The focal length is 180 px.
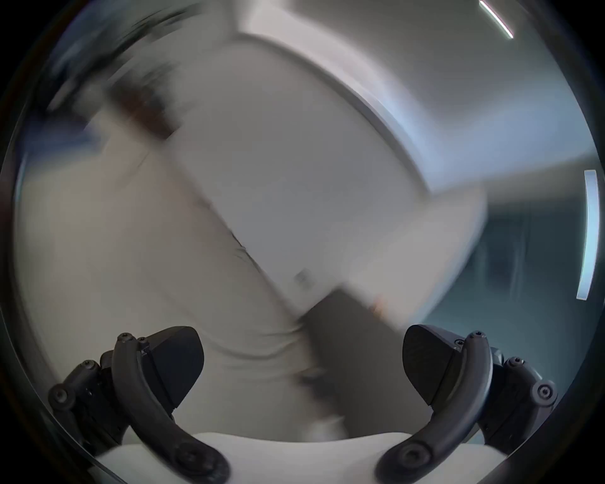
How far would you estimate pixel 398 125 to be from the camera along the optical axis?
77.6 centimetres
